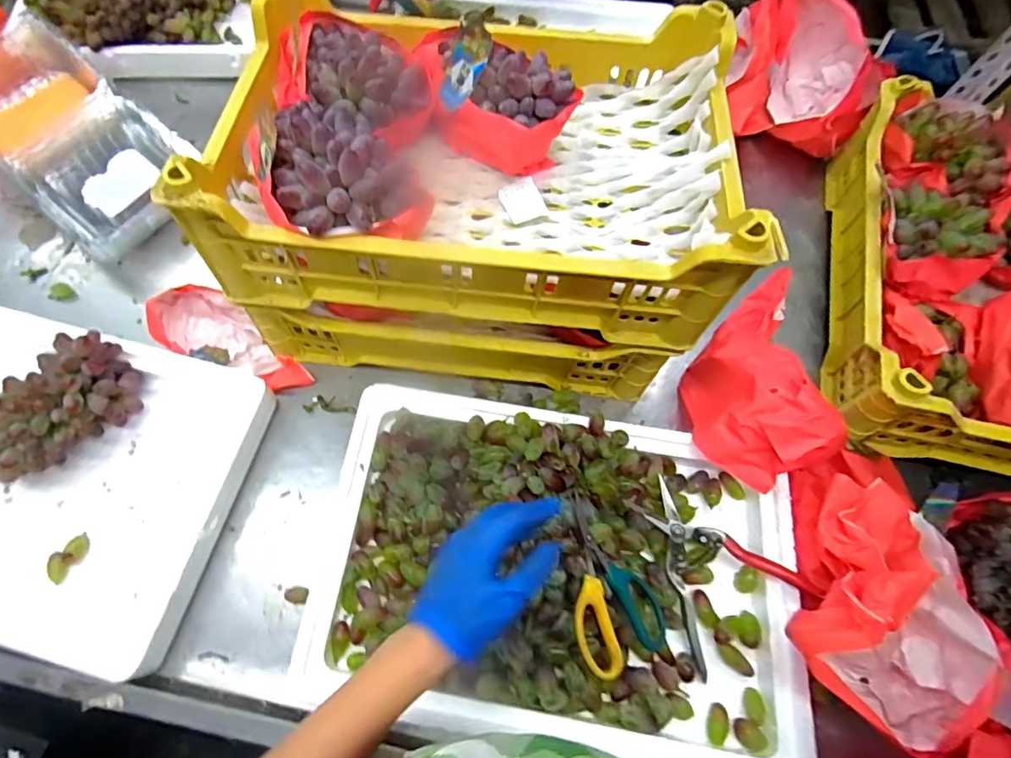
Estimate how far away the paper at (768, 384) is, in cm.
57.1
